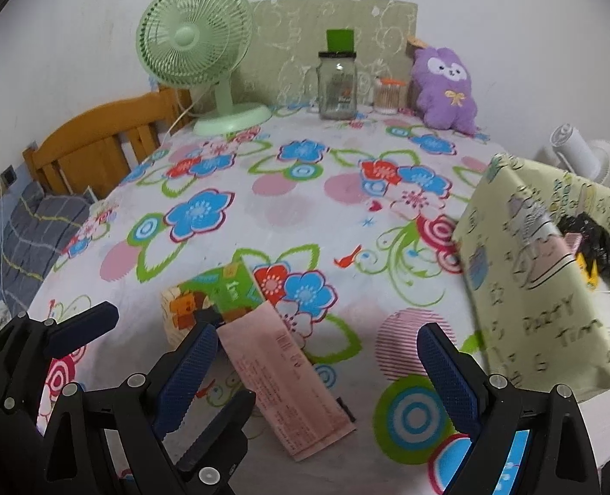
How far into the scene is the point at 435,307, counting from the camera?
About 17.5 cm.
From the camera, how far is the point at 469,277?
About 17.6 cm.
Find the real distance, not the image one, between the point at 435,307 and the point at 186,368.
About 16.7 cm.
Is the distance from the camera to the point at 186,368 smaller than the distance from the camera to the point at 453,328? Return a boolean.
True
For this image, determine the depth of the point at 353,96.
About 43.8 cm.
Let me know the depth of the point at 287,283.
About 20.3 cm.
